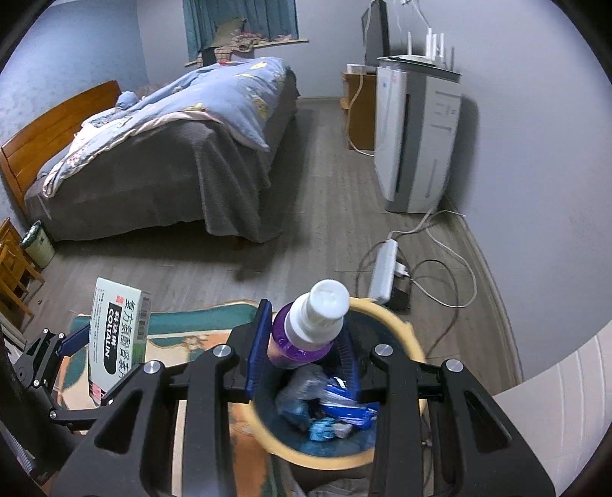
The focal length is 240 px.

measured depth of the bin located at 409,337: 30.4 cm
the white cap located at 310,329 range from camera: 8.7 cm
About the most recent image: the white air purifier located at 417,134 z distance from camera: 67.1 cm
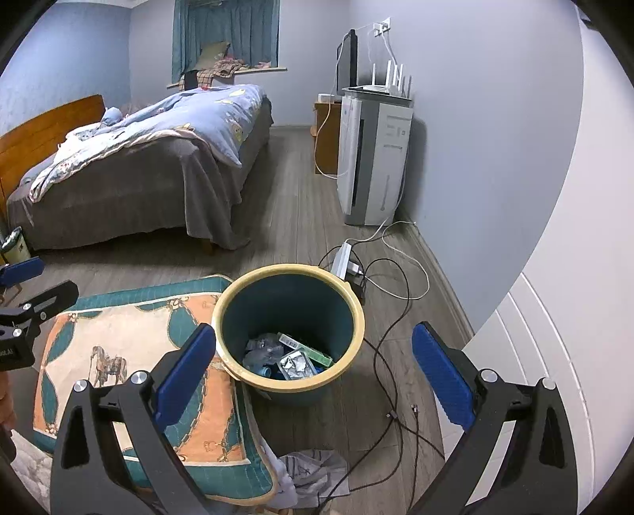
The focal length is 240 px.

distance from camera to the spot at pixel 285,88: 254.5 cm
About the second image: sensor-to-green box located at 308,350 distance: 51.6 cm
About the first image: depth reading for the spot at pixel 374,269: 73.5 cm
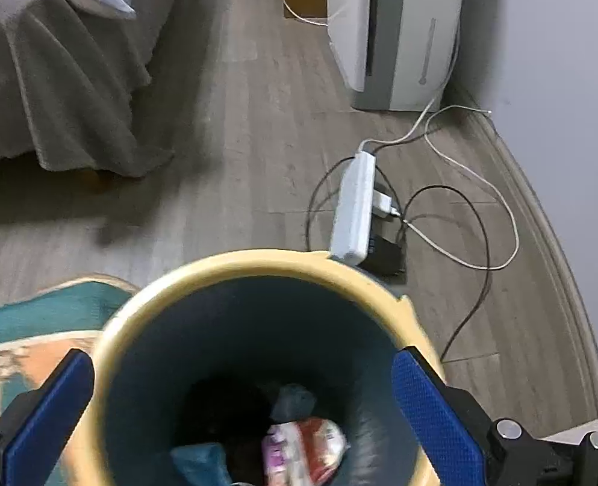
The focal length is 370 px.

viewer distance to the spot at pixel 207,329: 31.4 cm
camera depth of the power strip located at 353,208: 59.4 cm
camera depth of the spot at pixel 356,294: 27.7 cm
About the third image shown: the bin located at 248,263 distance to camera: 28.7 cm
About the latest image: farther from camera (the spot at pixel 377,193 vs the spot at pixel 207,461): the spot at pixel 377,193
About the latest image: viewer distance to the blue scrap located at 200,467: 32.1 cm
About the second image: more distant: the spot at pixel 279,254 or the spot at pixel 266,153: the spot at pixel 266,153
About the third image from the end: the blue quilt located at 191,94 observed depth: 57.7 cm
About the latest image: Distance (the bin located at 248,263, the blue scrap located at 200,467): 22.5 cm
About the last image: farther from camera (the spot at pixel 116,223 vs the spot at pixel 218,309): the spot at pixel 116,223
